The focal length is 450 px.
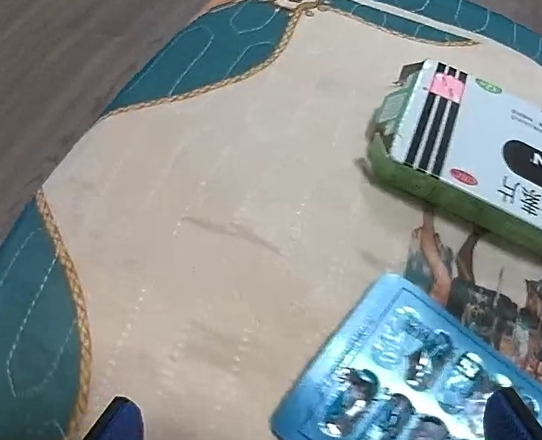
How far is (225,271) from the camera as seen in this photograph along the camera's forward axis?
0.16 metres

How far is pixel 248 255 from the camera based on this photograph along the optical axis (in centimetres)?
15.9

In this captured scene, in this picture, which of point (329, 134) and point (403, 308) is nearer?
point (403, 308)

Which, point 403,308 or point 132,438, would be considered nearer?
point 132,438

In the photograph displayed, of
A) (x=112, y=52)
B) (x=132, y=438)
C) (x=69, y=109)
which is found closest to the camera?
(x=132, y=438)

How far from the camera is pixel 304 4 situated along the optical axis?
24.0 centimetres

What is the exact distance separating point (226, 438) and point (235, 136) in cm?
11.8

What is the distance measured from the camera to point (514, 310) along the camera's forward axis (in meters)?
0.15

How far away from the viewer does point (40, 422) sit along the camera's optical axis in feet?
0.41

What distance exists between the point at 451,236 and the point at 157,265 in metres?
0.11

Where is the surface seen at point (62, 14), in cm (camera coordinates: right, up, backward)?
(-34.1, 34.1, -62.8)

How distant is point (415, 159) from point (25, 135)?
0.49 m

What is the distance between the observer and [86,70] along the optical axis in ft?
1.81

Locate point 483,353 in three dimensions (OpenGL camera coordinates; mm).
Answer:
(73, -45, -138)

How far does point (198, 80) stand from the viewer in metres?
0.20

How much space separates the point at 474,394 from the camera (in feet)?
0.42

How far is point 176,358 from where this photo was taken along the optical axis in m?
0.14

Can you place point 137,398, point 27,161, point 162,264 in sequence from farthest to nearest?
point 27,161 → point 162,264 → point 137,398

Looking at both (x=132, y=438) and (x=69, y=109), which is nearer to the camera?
(x=132, y=438)

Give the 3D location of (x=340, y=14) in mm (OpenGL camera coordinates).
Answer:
(37, 118, -237)

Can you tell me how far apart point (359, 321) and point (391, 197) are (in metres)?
0.06

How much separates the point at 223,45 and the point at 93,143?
82mm

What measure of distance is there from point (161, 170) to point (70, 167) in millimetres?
41
